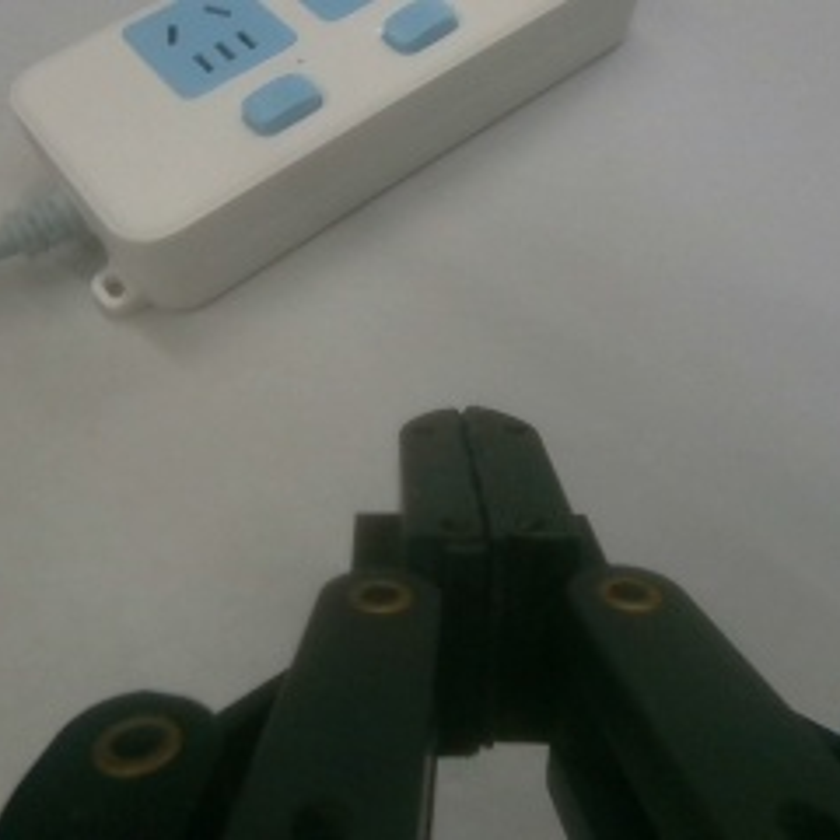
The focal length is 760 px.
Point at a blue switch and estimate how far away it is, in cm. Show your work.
Location: (285, 99)
Edge pixels: (246, 124), (312, 84)
Span in pixels = √((312 − 246)² + (124 − 84)²) = 77 px
Real span ≈ 1.9 cm
Depth = focal length × real span ÷ span in pixels = 760 × 1.9 ÷ 77 = 18.8 cm
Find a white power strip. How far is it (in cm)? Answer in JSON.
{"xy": [232, 113], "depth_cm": 17.9}
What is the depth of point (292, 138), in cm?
17.5
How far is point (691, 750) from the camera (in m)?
0.052
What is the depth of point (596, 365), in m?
0.180
